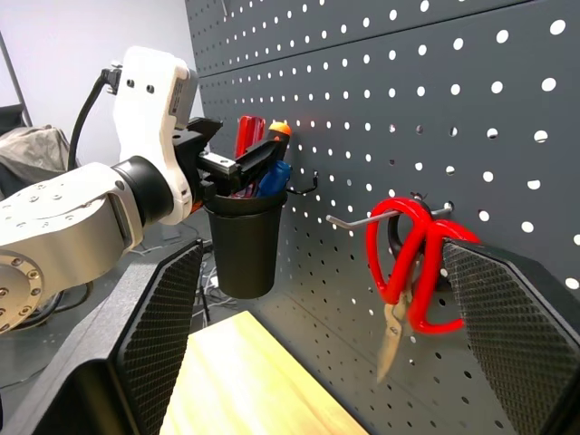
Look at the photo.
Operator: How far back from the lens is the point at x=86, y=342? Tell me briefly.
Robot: Depth: 6.1 cm.
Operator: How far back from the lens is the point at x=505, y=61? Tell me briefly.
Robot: Depth: 17.0 cm.
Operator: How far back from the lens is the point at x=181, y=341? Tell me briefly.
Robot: Depth: 8.5 cm.
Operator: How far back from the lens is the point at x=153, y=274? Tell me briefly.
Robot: Depth: 7.5 cm.
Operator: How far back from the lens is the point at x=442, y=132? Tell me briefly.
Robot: Depth: 20.9 cm.
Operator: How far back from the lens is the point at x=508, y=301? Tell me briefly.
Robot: Depth: 7.6 cm.
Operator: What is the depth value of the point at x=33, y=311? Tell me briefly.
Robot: 18.8 cm from the camera.
